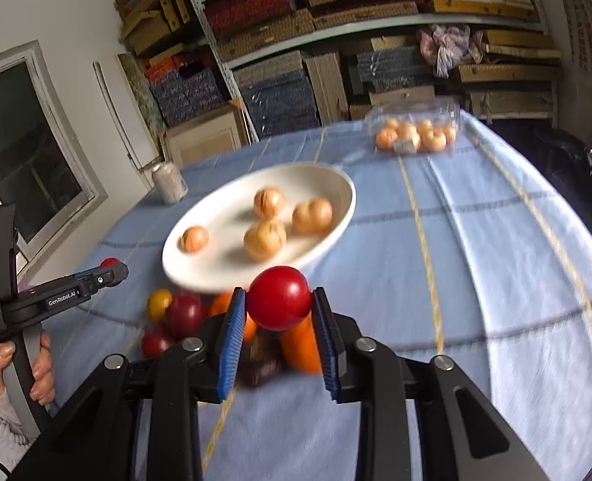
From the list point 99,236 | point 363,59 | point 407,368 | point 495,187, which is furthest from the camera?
point 99,236

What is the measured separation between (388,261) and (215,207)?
279mm

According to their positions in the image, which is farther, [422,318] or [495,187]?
[495,187]

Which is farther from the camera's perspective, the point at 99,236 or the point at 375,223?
the point at 99,236

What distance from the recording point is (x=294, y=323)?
11.5 centimetres

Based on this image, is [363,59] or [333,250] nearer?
[333,250]

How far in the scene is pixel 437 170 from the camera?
0.333 m

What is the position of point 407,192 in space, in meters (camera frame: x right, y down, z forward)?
(0.146, -0.061, 0.317)

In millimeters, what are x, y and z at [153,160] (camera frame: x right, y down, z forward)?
(-950, -533, 1502)

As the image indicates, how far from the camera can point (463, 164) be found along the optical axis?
0.326 m

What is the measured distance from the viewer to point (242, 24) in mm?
932

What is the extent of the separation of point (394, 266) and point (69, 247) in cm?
144.2

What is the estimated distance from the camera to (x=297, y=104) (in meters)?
1.282

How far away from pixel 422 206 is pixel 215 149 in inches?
54.13

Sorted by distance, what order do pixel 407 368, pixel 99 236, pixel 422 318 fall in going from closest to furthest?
pixel 407 368, pixel 422 318, pixel 99 236

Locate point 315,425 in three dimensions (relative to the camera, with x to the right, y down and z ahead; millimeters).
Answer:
(16, 127, 146)

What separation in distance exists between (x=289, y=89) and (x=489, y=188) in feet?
4.091

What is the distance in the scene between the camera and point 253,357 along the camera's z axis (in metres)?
0.184

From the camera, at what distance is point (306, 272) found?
267 mm

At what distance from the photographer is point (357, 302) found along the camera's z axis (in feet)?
0.720

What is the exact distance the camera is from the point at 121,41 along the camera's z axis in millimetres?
1094

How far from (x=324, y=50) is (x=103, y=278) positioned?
1.450 meters

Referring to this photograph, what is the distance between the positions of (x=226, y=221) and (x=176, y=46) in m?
1.644
